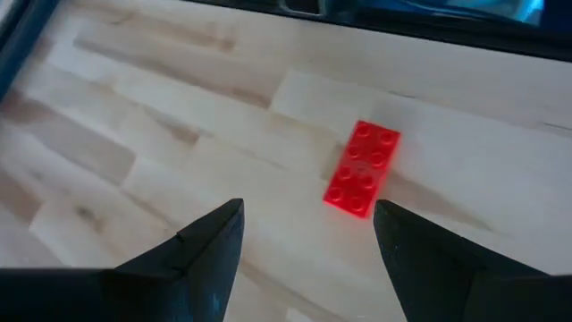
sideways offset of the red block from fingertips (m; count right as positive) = 0.04
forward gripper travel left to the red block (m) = 0.09
